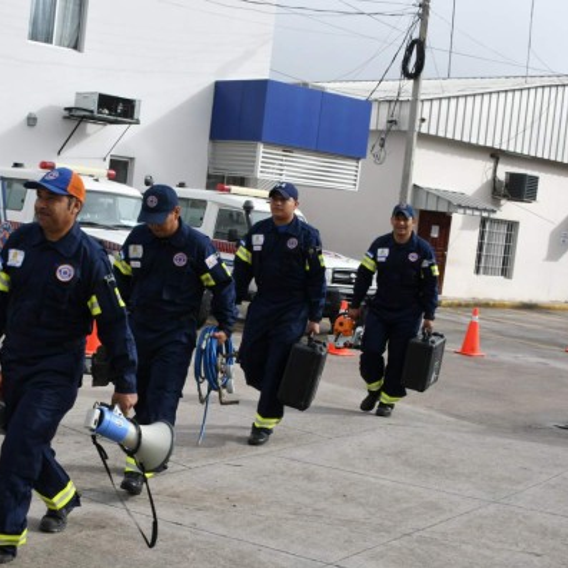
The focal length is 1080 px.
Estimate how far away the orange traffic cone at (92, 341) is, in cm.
1232.0
